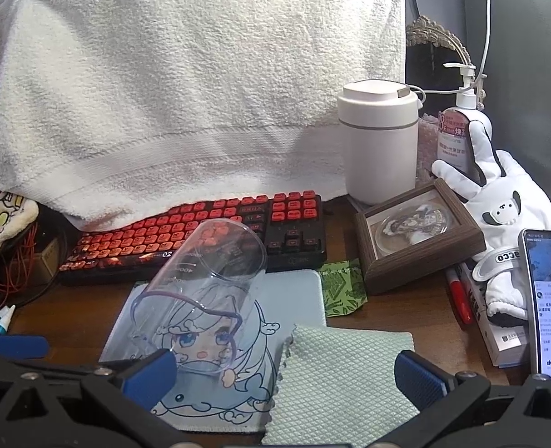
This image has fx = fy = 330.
The distance from the camera to pixel <166, 204> is forty-seven centimetres.
When pixel <263, 157> and pixel <347, 15> are compared by distance to the camera, the closer is pixel <347, 15>.
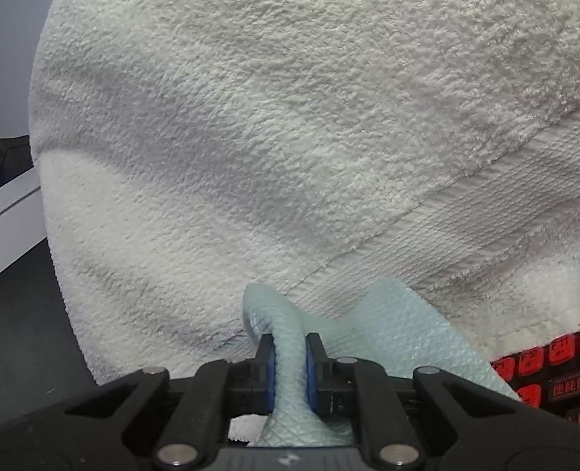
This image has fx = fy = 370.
The distance from the camera to pixel <391, 85> is seventeen centimetres.
When pixel <53, 22> and pixel <84, 191> are compared by distance to the camera, the closer is pixel <53, 22>.
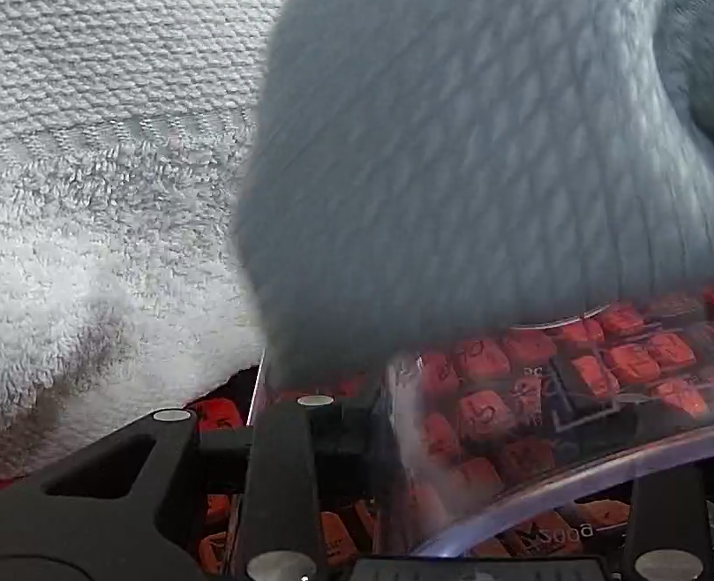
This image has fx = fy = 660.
The distance from the camera to pixel <252, 547> is seven centimetres.
When pixel <288, 464> and pixel <696, 520> are compared by distance to the camera, the closer is pixel <696, 520>.
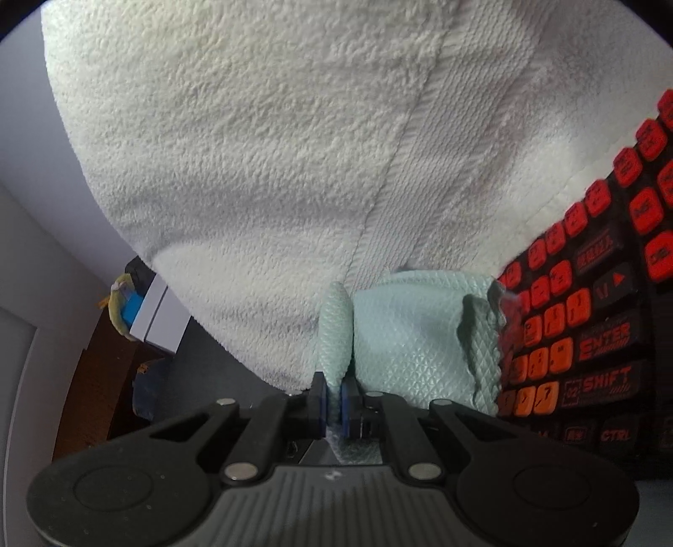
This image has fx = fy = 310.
The distance from the camera to pixel <535, 151> is fourteen centimetres.
When pixel <388, 491> and pixel <431, 169> are compared by distance to the camera, the closer is pixel <388, 491>.
